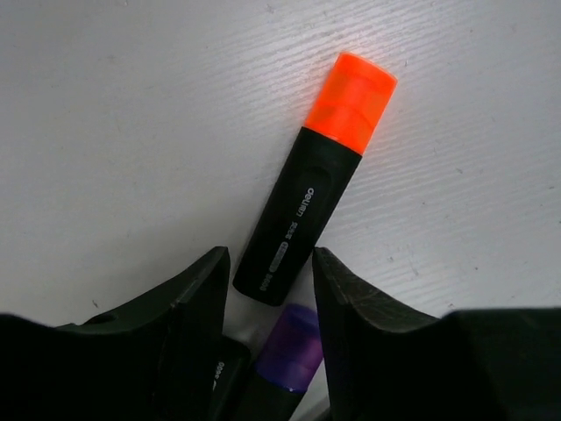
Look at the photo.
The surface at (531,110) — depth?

0.15 meters

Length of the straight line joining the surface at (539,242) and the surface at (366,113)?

0.11 meters

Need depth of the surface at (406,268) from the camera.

0.16 meters

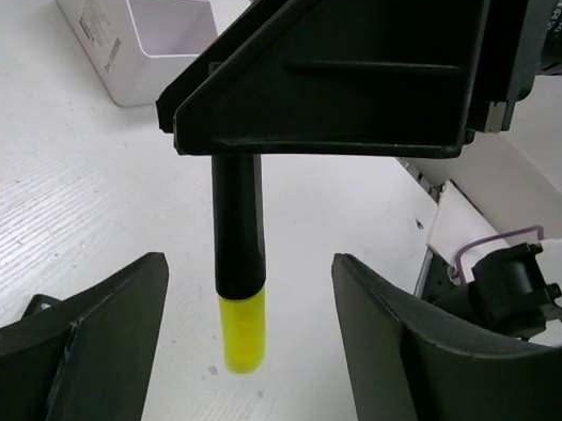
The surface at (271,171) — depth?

0.48 meters

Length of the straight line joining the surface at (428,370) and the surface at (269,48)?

0.08 meters

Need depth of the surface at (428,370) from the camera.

0.06 meters

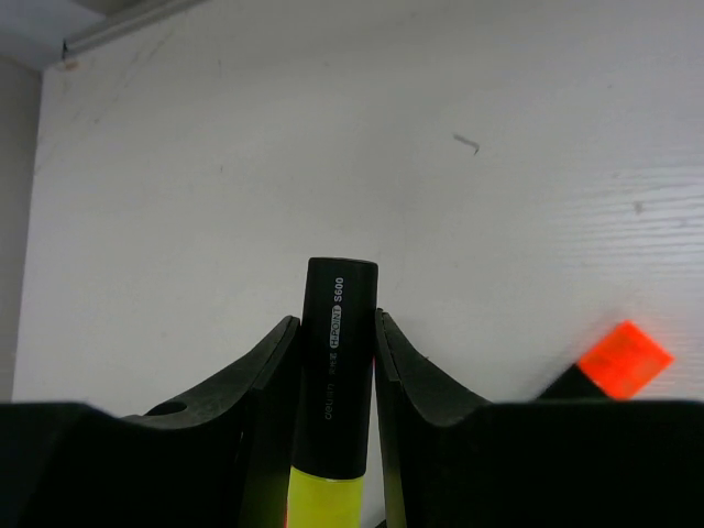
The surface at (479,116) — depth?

0.26 meters

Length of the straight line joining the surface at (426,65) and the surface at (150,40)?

0.29 meters

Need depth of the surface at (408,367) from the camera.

0.10 meters

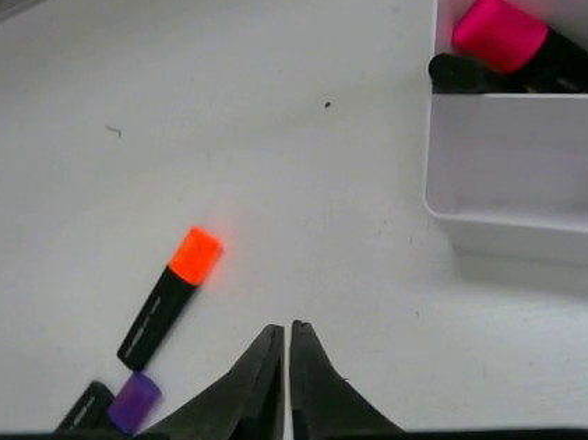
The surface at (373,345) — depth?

0.31 meters

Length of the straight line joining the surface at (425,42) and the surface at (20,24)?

0.40 meters

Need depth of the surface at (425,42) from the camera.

0.35 meters

